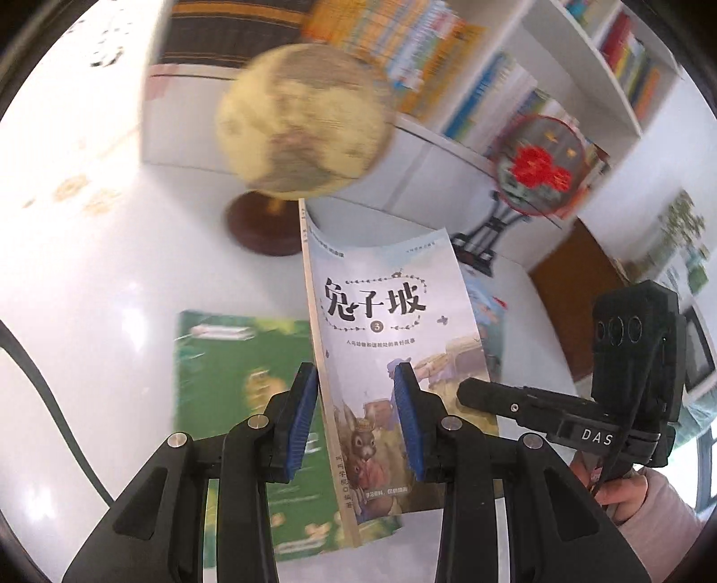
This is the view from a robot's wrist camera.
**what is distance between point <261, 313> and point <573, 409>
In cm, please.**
29.5

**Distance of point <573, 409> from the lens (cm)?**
11.0

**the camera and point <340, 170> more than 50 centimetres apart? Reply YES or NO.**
NO.

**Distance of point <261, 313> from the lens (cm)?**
29.2

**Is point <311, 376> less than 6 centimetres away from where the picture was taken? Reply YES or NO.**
NO.

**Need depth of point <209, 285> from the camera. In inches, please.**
11.0

